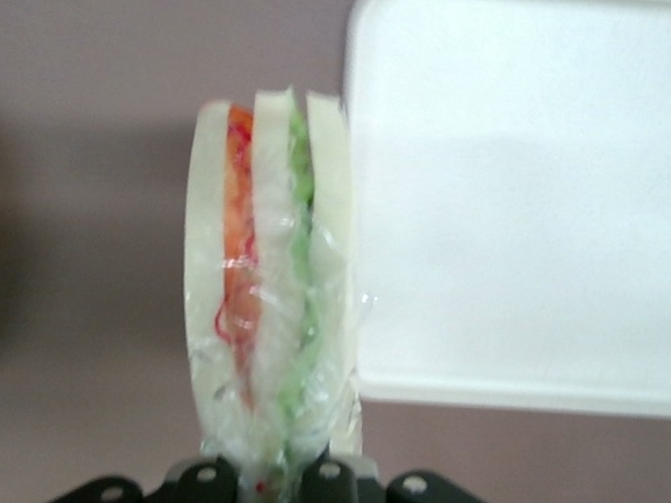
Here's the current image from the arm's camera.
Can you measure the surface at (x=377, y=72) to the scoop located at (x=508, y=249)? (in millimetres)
not in this picture
What's the distance from my viewpoint to the surface at (x=485, y=88)? (in millimetres)
308 mm
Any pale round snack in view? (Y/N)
N
Where in the image can you see the sandwich?
(x=271, y=293)
